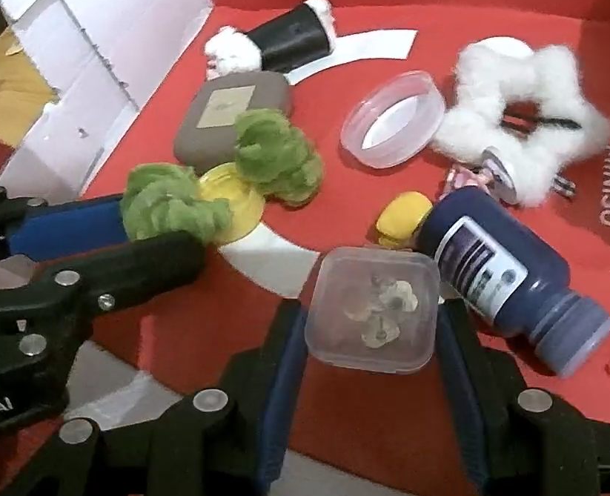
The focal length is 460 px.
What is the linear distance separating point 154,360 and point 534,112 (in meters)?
0.168

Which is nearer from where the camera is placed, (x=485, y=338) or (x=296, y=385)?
(x=296, y=385)

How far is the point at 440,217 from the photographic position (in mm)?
123

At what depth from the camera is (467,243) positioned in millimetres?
116

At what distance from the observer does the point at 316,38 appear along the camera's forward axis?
19.6cm

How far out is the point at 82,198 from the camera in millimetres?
217

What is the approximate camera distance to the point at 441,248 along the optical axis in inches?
4.82

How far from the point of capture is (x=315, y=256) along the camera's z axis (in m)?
0.160

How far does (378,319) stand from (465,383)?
0.114ft

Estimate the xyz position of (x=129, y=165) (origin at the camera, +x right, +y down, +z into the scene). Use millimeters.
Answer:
(-90, -39, 217)

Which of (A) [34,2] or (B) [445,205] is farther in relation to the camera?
(A) [34,2]

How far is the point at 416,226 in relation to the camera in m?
0.140

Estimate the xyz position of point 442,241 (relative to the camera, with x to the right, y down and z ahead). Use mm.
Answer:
(38, -2, 122)

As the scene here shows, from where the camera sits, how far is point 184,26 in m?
0.250

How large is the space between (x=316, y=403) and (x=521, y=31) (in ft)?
0.573

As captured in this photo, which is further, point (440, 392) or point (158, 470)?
point (440, 392)

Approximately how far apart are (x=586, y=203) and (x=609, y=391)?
64 mm

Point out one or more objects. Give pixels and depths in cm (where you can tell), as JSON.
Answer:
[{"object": "small clear box", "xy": [372, 316]}, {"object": "toppled purple bottle", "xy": [510, 280], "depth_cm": 10.5}]
